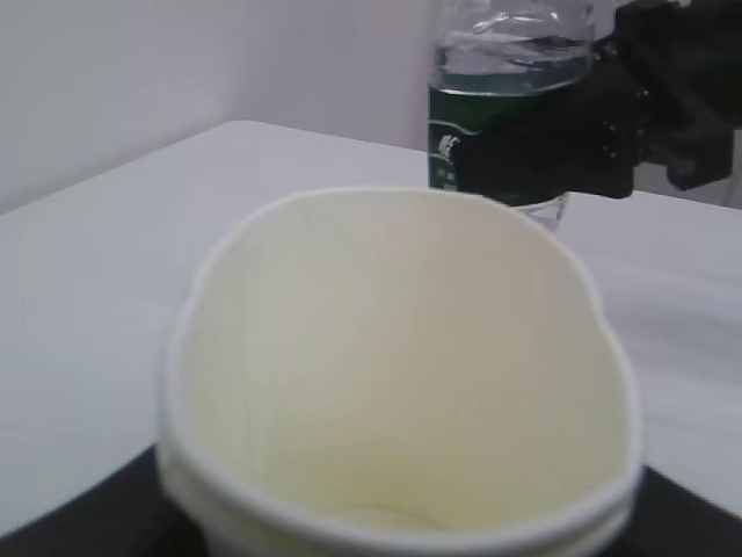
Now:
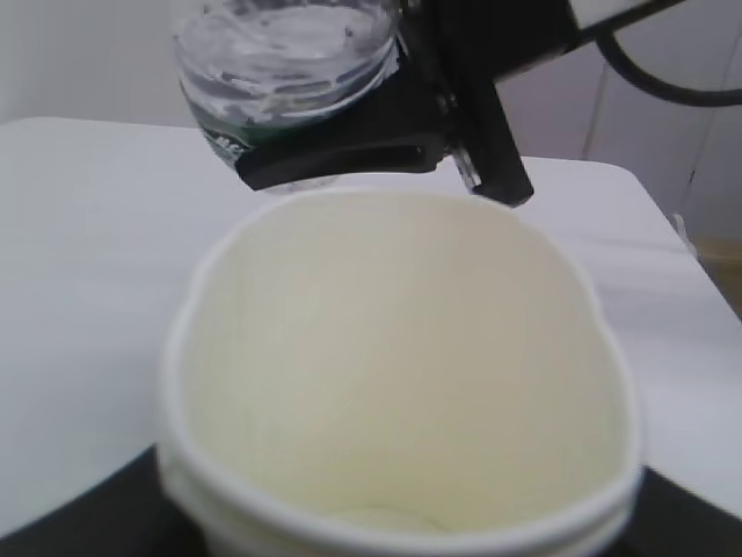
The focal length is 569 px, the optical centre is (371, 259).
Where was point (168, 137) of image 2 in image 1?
[343, 147]
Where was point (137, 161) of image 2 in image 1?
[321, 166]
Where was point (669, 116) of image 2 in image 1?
out of view
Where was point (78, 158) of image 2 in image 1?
[276, 159]
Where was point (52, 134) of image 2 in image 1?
[254, 136]
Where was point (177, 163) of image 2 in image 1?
[352, 170]
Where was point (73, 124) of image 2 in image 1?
[268, 129]
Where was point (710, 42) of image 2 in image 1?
out of view
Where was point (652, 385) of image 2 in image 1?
out of view
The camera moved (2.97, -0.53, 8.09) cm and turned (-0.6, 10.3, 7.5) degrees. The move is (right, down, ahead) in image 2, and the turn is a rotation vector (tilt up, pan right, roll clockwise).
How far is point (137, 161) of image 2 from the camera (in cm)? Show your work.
Same point in image 1: (321, 166)
Lens distortion: small
With the camera's turn undone = (321, 166) rotated by (0.6, -10.3, -7.5) degrees = (202, 171)
Disparity in x = 202 - 137 = 65 px
Pixels from centre = 202 - 371 = -169 px
Depth = (focal length * move right - pixels from centre * move ahead) / disparity = (569 * 2.97 - (-169) * 8.09) / 65 = (1689.93 - (-1367.21)) / 65 = 3057.14 / 65 = 47.0 cm
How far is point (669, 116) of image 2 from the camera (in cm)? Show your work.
Same point in image 1: out of view, so can't triangulate
Depth by eye ~ 129.5 cm
